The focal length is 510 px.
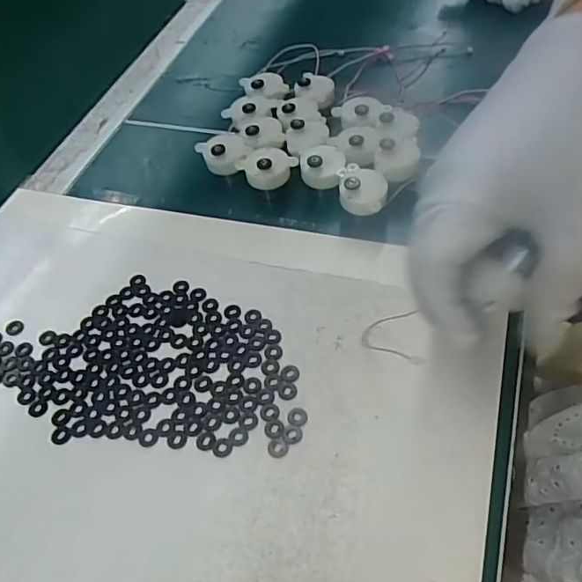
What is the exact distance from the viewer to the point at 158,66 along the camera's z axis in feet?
1.690

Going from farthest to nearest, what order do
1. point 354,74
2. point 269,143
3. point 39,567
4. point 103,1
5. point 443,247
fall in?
point 103,1 > point 354,74 > point 269,143 > point 39,567 > point 443,247

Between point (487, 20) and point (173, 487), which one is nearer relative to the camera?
point (173, 487)

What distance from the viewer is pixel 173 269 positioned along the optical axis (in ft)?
1.145

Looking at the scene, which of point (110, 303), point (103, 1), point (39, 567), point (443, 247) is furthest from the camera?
point (103, 1)

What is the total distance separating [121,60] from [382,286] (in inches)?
43.33

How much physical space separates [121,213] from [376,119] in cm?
20.2

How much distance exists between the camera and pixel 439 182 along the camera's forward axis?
0.225 metres

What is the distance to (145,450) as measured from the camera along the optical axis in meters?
0.272

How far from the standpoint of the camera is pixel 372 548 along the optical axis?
22.8 cm

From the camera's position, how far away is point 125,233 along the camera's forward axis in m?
0.379

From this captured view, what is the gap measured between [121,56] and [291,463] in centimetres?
117.3

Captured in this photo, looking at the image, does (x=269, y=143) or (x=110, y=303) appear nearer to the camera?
(x=110, y=303)

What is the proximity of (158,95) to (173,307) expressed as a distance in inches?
9.50

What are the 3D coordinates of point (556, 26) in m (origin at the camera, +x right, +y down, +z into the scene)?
(0.114, -0.112, 0.225)

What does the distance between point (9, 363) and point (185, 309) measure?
0.111 metres

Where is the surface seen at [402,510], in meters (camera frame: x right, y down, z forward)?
(0.055, 0.107, 0.240)

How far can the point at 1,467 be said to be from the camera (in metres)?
0.276

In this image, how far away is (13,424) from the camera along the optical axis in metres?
0.291

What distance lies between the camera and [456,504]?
0.239 metres

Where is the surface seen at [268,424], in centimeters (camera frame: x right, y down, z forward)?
(-1.2, 7.3, 27.3)

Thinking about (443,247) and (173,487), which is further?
(173,487)

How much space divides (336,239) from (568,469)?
0.646ft
